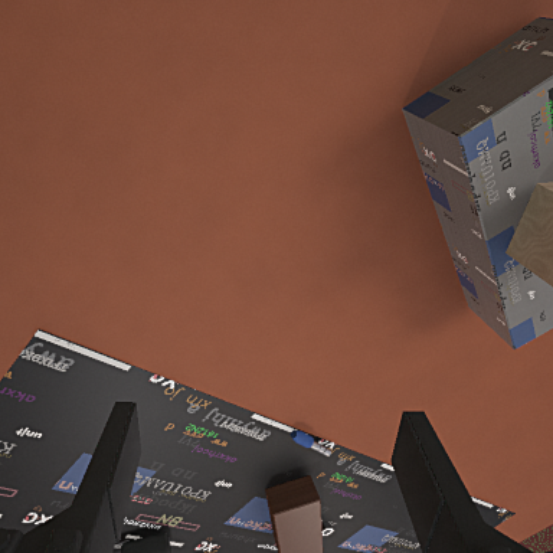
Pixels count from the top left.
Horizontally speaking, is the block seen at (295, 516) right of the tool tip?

Yes.

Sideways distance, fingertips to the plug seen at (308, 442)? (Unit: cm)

right: 4.9

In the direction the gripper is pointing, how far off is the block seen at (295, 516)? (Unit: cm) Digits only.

15.4

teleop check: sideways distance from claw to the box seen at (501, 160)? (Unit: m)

right: 0.110

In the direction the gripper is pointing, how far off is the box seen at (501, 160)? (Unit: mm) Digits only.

107

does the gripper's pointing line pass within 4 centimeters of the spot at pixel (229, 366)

No.

